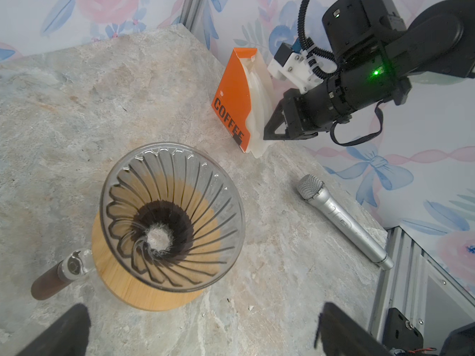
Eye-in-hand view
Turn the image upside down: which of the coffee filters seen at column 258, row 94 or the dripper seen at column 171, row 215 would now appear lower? the coffee filters
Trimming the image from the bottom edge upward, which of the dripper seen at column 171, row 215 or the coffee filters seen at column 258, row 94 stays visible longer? the coffee filters
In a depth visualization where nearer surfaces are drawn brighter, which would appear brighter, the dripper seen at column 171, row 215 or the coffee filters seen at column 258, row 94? the dripper
